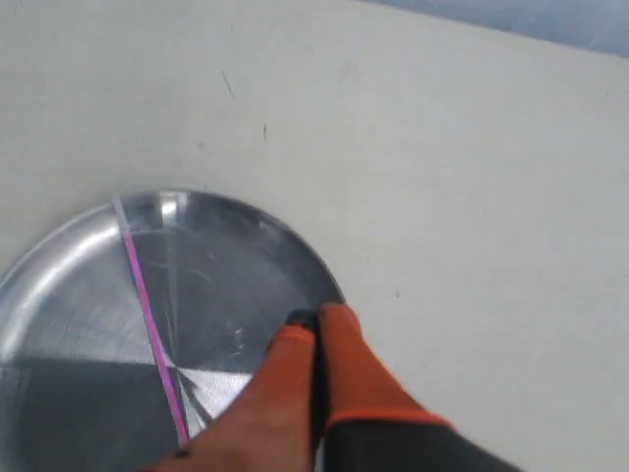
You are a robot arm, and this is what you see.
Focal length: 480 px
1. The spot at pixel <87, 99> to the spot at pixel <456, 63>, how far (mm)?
369 millimetres
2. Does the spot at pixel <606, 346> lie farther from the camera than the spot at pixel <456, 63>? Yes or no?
no
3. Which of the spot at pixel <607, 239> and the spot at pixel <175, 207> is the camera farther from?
the spot at pixel <607, 239>
